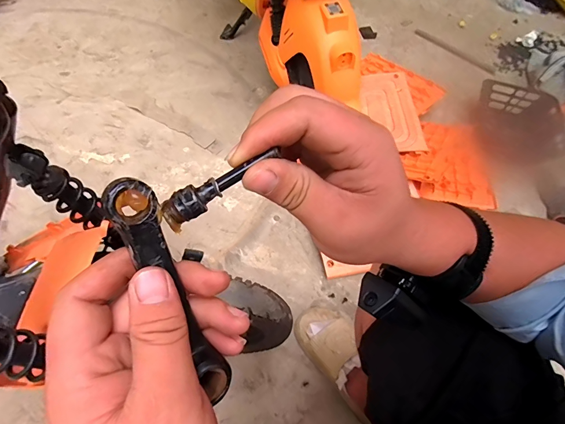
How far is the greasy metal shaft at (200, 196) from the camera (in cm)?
16.7
